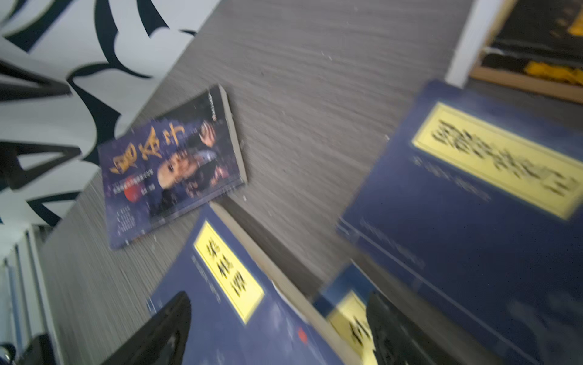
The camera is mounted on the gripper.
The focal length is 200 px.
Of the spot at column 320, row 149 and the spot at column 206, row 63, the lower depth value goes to the spot at column 320, row 149.
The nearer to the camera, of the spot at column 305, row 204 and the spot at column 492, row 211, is the spot at column 492, row 211.
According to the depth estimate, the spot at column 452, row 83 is 164 mm from the camera.
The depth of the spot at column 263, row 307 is 163 mm.
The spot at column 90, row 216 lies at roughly 331 mm from the camera.
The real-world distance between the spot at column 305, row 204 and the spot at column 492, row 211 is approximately 135 mm.
